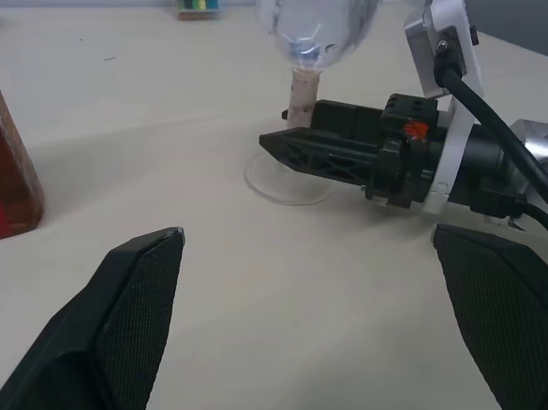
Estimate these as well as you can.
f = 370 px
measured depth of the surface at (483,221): 25 cm.
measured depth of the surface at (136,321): 7 cm.
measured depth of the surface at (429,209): 20 cm.
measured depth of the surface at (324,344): 17 cm.
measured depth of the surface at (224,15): 60 cm.
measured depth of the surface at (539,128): 19 cm.
